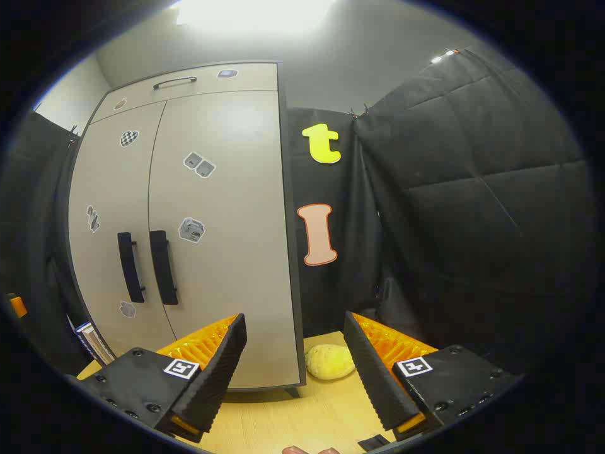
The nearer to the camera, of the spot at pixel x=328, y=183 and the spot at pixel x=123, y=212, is the spot at pixel x=123, y=212.
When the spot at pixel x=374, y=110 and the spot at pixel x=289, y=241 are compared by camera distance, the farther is the spot at pixel x=374, y=110.
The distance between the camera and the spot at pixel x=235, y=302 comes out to 0.33 meters.
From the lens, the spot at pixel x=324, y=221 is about 1.01 meters away.
